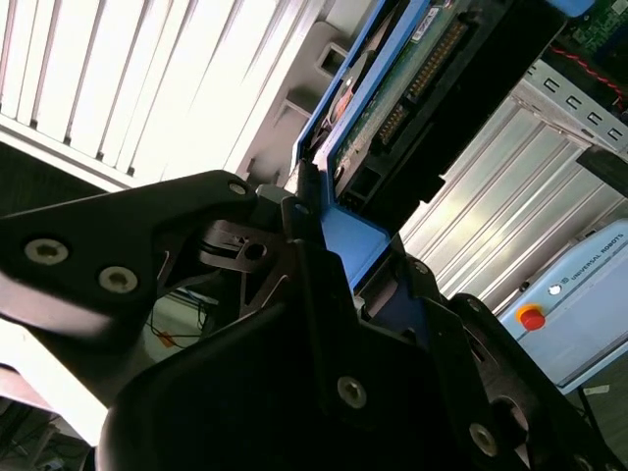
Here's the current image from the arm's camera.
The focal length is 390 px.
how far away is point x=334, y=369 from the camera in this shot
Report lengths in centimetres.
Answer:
It's 6.9 centimetres away.
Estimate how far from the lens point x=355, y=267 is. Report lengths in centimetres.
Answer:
13.8 centimetres.
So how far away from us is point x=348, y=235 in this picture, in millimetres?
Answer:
132 millimetres, roughly.
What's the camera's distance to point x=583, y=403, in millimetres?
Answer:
About 1783 millimetres.
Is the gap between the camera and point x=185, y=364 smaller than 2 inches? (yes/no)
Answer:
No.
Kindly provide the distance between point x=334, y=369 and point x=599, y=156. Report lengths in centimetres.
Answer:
roughly 35.6 centimetres
